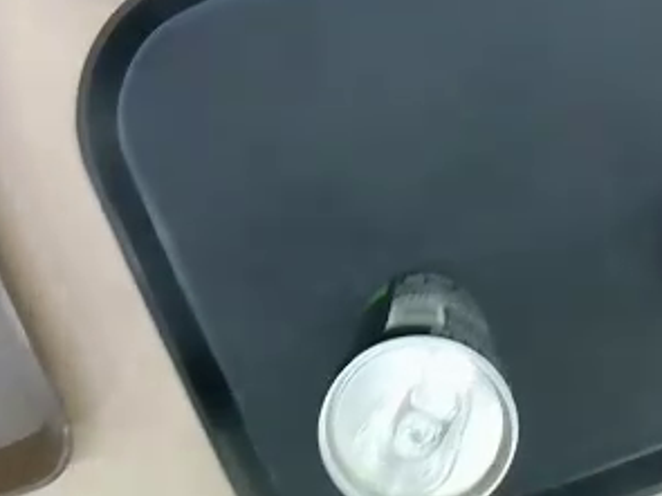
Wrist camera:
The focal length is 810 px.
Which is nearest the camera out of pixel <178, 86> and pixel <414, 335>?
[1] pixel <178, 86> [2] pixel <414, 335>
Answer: 2
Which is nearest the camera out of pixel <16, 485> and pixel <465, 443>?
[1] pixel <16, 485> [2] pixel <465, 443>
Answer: 2
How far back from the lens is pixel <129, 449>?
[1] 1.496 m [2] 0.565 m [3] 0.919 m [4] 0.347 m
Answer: 4
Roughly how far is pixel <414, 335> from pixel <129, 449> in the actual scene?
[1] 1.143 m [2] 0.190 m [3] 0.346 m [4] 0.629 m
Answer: 2
